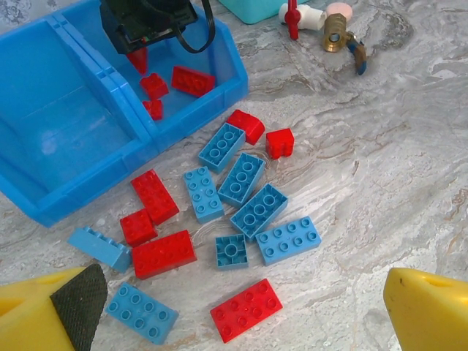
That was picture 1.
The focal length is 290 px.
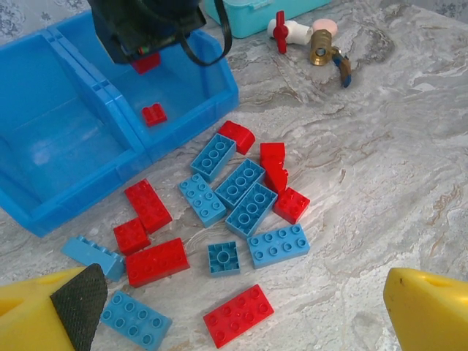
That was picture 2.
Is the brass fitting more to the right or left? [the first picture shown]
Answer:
Right
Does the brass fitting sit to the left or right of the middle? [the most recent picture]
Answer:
Right
